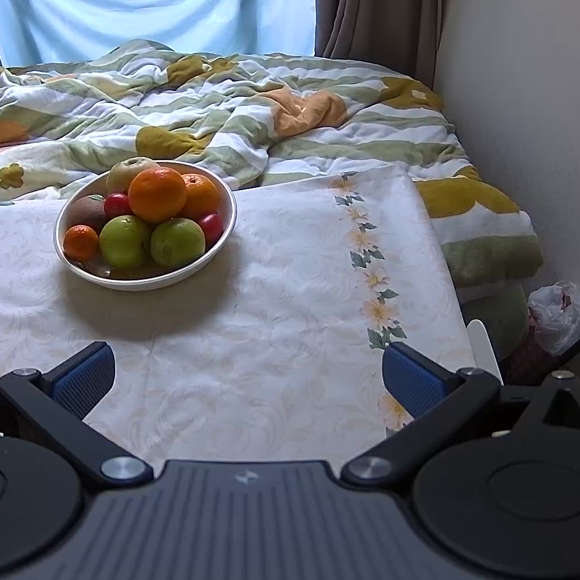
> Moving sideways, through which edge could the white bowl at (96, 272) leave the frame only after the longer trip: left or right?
Right.
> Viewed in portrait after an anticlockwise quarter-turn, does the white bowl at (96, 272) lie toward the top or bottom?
Bottom.
